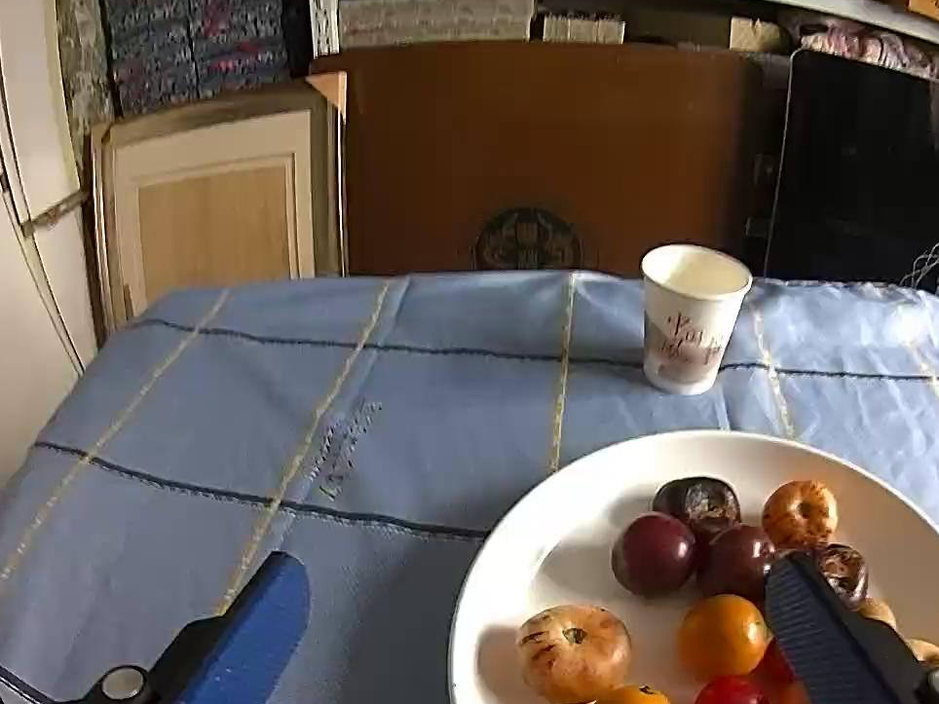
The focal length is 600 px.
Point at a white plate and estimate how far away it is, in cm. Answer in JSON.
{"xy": [547, 553], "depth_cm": 27.9}
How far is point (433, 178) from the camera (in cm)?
114.9
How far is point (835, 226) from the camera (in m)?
1.072
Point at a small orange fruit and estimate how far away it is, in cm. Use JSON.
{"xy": [721, 637], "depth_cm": 22.4}
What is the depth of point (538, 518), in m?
0.281
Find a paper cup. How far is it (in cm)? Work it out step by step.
Pixel: (694, 289)
Endpoints: (696, 246), (696, 393)
Size in the image = 393 - 246 = 147 px
Real size ≈ 10.4 cm
Depth = focal length × real size / size in the image = 600 × 10.4 / 147 = 42.4 cm
